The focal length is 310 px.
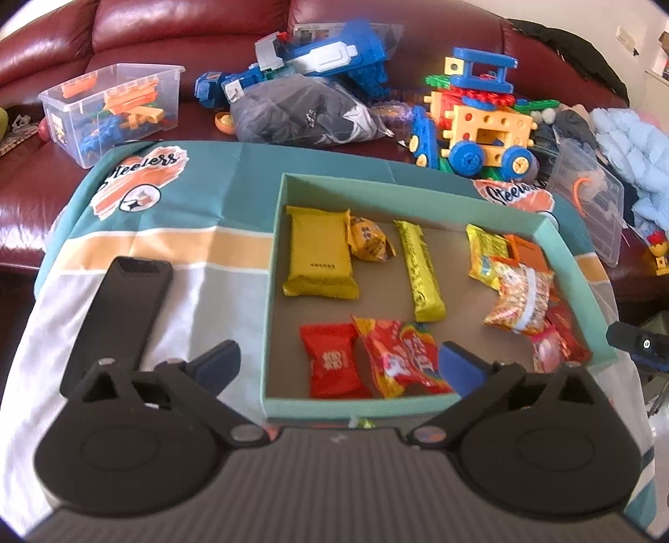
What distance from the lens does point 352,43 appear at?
56.1 centimetres

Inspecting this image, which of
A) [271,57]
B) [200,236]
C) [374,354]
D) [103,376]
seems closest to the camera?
[103,376]

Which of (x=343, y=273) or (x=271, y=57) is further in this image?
(x=271, y=57)

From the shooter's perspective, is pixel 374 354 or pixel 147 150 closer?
pixel 374 354

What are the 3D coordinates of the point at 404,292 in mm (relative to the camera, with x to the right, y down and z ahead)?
(68, 25, 313)

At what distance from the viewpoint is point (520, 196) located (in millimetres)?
473

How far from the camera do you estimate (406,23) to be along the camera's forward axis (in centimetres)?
70.1

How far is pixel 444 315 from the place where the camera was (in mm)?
292

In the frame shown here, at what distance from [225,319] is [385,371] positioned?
14.4 centimetres

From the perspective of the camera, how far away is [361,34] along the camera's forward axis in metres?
0.547

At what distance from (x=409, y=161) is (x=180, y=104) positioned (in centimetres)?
60.4

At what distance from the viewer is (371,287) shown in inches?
12.21

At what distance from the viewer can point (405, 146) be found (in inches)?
24.15

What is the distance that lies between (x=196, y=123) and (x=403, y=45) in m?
0.629

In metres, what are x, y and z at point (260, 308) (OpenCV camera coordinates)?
(-0.070, 0.037, 0.275)

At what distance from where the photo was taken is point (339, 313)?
28.4 cm

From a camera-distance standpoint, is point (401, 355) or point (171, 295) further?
point (171, 295)

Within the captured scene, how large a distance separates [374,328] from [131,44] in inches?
44.32

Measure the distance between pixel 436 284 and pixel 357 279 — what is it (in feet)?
0.263

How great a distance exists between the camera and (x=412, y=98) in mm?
769

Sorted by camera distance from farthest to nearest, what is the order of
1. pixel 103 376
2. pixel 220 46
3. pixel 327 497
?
pixel 220 46
pixel 103 376
pixel 327 497

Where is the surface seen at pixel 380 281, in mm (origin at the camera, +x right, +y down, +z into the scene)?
(44, 13, 318)

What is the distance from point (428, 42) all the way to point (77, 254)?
100.0 cm
